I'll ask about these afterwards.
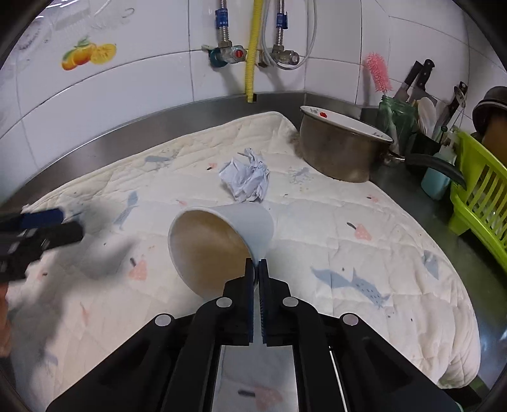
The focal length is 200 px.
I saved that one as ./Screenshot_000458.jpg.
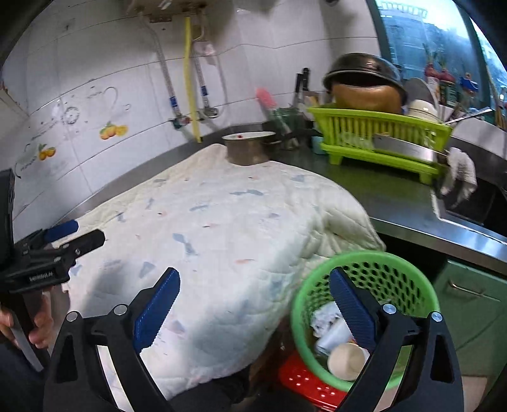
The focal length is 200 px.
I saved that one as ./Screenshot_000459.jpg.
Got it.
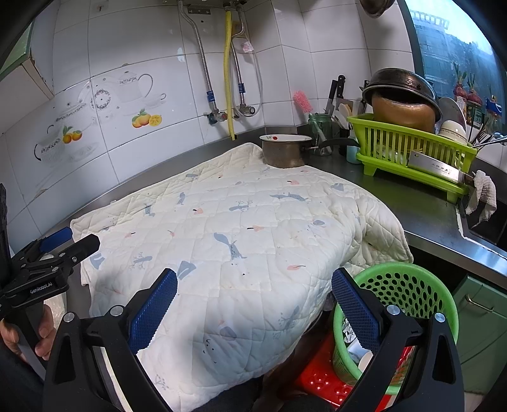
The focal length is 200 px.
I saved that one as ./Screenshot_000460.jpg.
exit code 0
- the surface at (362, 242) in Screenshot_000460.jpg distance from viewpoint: 16 inches.
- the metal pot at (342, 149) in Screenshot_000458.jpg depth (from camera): 11 inches.
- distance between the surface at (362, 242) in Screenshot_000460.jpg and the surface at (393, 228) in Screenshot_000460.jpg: 4 inches.
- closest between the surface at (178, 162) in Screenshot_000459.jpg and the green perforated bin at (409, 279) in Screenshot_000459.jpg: The green perforated bin at (409, 279) in Screenshot_000459.jpg.
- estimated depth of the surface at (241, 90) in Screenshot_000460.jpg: 25 inches.
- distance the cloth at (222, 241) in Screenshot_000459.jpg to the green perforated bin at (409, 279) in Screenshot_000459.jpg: 15 inches.
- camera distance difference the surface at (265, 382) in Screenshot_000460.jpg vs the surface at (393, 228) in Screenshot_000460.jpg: 9 inches.
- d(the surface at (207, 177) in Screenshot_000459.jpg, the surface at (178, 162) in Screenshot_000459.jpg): 6 inches.
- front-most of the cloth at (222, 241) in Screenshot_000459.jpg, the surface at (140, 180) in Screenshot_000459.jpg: The cloth at (222, 241) in Screenshot_000459.jpg.
